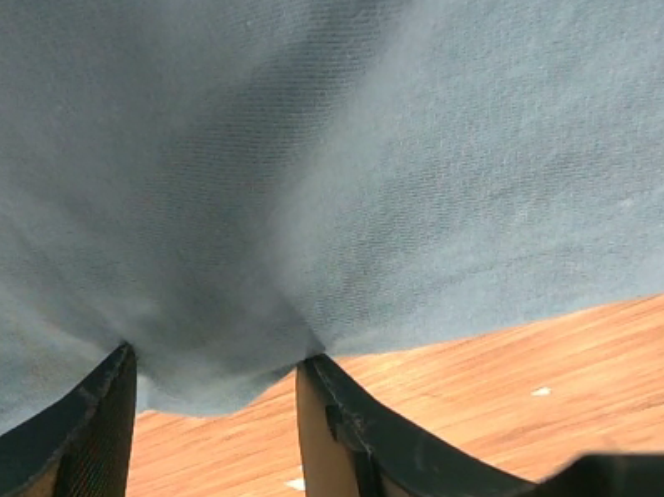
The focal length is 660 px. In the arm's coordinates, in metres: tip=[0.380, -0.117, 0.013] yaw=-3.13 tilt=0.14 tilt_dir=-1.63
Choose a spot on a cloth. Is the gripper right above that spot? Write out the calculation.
Cloth: at (242, 124)
Where the gripper would land: (220, 357)
Gap right in the image ≈ 0.004 m
Gap up in the image ≈ 0.063 m
Image right, in the arm's axes = (cos(yaw), sin(yaw)) = (cos(-3.13), sin(-3.13)) = (-1.000, -0.012)
Image up, in the arm's axes = (-sin(yaw), cos(yaw)) = (0.012, -1.000)
Move = gap right × image right + gap up × image up = 0.004 × (-1.000, -0.012) + 0.063 × (0.012, -1.000) = (-0.003, -0.063) m
Goal = tip + move = (0.380, -0.117) + (-0.003, -0.063) = (0.377, -0.180) m
Length of the move = √((-0.003)² + (-0.063)²) = 0.063 m
Lined up (within 0.02 m)? 0.063 ≥ 0.02, so no
